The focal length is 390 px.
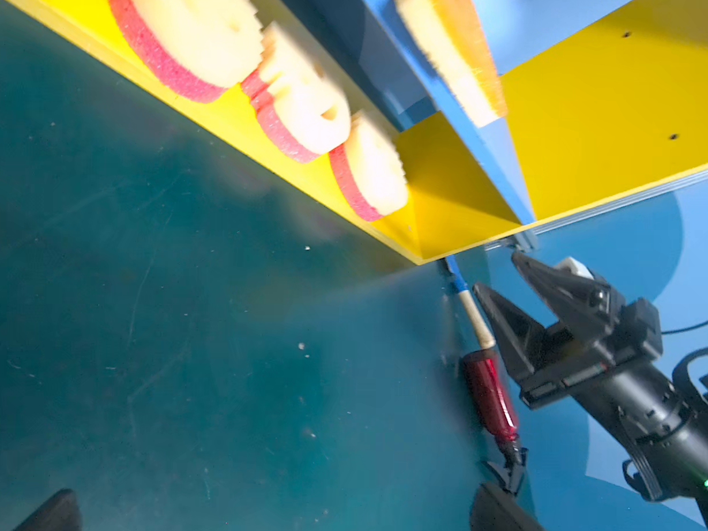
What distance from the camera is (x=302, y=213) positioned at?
0.349 meters

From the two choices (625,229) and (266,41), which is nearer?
(266,41)

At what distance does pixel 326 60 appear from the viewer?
361 mm

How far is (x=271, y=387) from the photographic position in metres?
0.256

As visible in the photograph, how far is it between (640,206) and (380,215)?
672 mm

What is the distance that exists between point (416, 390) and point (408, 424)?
0.045m

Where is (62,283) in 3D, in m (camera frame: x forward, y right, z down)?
(0.156, -0.135, 0.008)

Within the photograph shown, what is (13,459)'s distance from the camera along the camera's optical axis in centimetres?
12.4

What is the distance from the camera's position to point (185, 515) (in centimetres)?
17.9

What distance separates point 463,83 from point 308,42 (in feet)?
0.460

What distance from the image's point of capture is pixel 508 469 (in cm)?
58.6

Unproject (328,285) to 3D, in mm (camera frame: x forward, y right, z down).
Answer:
(350, -26, 18)

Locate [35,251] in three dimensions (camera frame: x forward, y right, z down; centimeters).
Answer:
(15.0, -14.3, -0.6)

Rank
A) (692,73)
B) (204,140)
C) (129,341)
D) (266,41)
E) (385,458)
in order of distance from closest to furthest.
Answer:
(129,341), (204,140), (266,41), (385,458), (692,73)

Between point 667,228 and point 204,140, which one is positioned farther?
point 667,228

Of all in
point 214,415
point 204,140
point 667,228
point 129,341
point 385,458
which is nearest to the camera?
point 129,341

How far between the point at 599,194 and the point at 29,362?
512 millimetres

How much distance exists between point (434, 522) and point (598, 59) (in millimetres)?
492

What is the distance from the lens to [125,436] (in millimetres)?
163

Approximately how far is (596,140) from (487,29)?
9.01 inches

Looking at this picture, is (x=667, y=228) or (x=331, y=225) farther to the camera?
(x=667, y=228)

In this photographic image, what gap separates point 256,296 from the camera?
0.266m

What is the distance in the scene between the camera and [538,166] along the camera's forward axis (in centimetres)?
50.2
